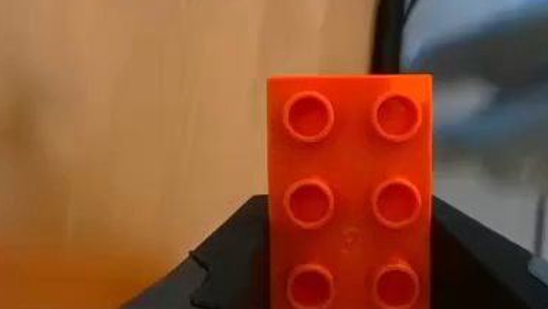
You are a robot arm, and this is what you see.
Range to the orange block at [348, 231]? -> Approximately 9.2 cm
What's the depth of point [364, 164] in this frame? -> Approximately 9.1 cm
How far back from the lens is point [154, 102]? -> Approximately 27.7 cm
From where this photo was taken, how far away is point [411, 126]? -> Approximately 9.0 cm
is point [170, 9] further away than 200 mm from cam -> Yes
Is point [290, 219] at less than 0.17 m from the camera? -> Yes
